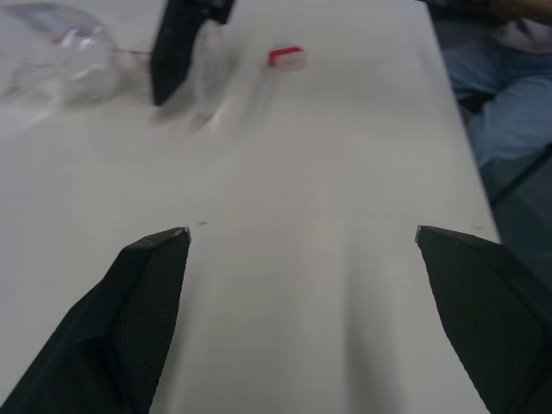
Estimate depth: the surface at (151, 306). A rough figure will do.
7 centimeters
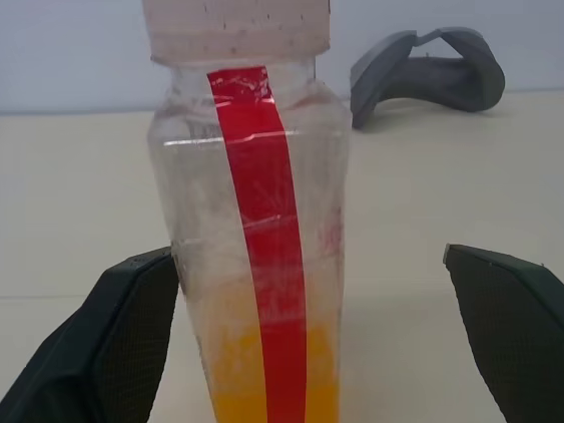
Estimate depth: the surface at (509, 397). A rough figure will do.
7 centimeters
